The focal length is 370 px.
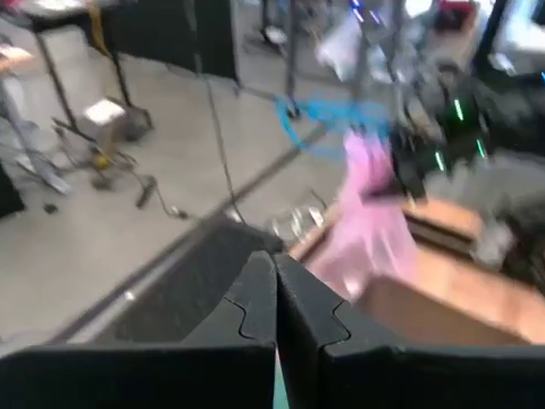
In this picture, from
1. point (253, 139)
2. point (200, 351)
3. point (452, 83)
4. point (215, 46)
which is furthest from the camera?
point (215, 46)

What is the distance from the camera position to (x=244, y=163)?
260.4 cm

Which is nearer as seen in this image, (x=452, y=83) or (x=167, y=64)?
(x=452, y=83)

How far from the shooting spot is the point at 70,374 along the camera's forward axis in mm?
33

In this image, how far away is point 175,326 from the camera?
92.3 cm

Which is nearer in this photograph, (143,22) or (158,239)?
(158,239)

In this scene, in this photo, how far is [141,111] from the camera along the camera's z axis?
9.928 feet

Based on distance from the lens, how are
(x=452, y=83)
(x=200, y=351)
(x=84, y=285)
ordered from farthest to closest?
(x=84, y=285) → (x=452, y=83) → (x=200, y=351)

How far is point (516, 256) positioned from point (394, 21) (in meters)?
2.406

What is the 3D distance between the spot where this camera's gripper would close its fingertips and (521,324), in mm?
776

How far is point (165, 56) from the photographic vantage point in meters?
3.899

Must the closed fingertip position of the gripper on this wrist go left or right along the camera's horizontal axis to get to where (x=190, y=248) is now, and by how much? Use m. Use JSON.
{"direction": "left", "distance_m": 0.264}

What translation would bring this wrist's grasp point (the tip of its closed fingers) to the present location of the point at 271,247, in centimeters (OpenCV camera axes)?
(-0.6, 11.2, 103.4)

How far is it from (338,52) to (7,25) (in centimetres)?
228.3

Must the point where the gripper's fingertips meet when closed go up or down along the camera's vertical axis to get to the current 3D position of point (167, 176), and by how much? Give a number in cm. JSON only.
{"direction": "up", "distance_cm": 21.2}

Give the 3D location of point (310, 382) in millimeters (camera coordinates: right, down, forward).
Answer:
(7, 34, 70)

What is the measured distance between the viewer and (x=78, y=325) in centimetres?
157.4

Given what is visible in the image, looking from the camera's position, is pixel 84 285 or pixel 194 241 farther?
pixel 84 285

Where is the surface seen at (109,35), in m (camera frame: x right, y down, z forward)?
(-1.269, -1.311, 2.762)

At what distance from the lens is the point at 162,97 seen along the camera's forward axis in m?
3.577

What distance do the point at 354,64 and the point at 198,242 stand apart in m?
1.993

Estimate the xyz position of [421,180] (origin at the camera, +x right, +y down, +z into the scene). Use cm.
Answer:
(22.1, -3.6, 56.6)

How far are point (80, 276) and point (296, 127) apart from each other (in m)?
1.939

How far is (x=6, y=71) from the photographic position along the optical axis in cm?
177.3

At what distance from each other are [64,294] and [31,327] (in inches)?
7.80

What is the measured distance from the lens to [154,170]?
2560 mm

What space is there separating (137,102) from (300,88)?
1555 mm
